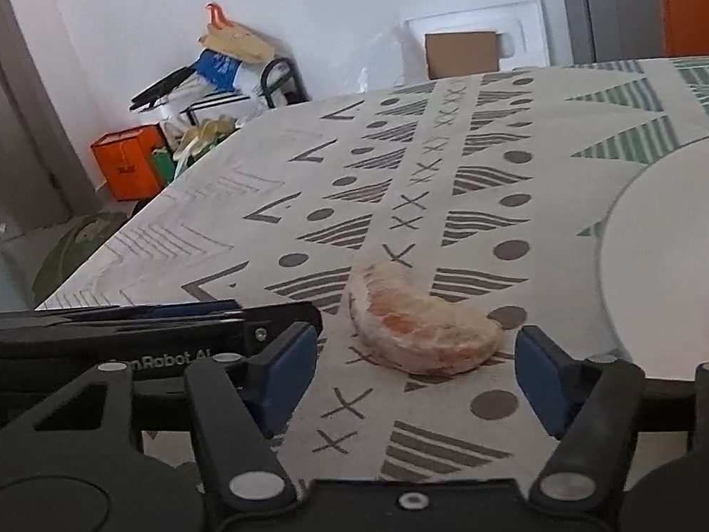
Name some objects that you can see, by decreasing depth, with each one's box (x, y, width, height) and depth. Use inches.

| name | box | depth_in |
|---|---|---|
| orange bag | [91, 125, 74, 76] | 88.9 |
| brown cardboard box | [425, 31, 75, 48] | 65.4 |
| peeled pomelo segment | [350, 262, 152, 115] | 8.6 |

